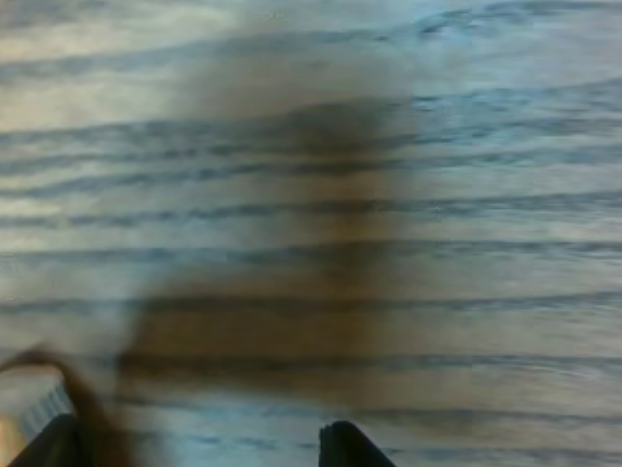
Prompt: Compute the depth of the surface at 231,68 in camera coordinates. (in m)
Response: It's roughly 0.103 metres from the lens.

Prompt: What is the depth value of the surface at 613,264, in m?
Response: 0.107 metres.

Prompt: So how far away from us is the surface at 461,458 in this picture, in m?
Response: 0.111 metres or so.

